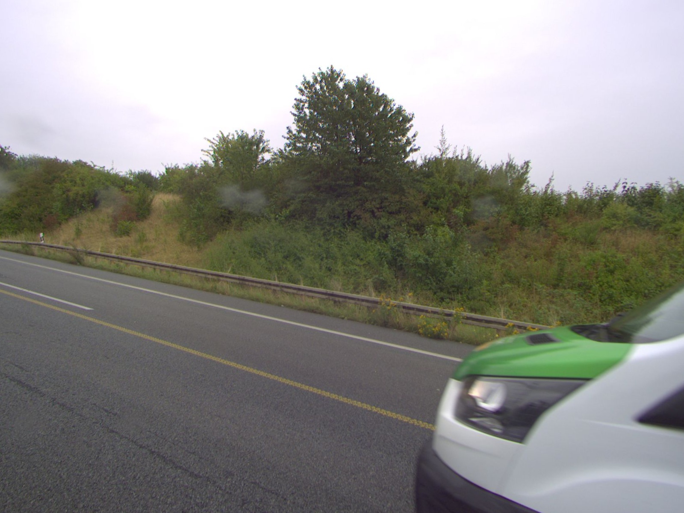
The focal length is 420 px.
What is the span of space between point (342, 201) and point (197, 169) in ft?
44.9

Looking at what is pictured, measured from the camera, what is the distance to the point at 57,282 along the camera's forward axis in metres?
12.4

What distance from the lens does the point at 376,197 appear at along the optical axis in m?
21.0

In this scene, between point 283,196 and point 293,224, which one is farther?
point 283,196

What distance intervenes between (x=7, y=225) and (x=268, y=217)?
23.9 metres

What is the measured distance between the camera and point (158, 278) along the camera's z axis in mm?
18024

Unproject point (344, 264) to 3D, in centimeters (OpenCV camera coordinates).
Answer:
(10, 35, 1917)

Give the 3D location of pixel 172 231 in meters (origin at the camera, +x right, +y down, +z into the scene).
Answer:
(-11.50, -1.62, 28.25)

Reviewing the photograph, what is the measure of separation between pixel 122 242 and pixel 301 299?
18.0m

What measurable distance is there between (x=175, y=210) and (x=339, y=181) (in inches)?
604

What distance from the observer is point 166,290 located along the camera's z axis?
14569mm

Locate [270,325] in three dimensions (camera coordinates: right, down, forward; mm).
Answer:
(-1719, 1579, 9997)

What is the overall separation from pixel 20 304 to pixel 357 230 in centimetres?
1539

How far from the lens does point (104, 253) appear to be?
84.4 ft

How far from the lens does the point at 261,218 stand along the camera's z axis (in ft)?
75.8

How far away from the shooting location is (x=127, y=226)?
2902 cm

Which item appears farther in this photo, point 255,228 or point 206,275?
point 255,228

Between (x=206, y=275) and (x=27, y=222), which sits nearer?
(x=206, y=275)

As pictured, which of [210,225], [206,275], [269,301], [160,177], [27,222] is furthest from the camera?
[160,177]

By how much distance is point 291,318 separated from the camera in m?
11.6

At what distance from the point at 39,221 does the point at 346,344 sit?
35.1 metres

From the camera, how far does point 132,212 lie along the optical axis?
98.4 ft

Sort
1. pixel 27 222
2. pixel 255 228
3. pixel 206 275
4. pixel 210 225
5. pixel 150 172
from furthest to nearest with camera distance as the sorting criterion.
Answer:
pixel 150 172 → pixel 27 222 → pixel 210 225 → pixel 255 228 → pixel 206 275
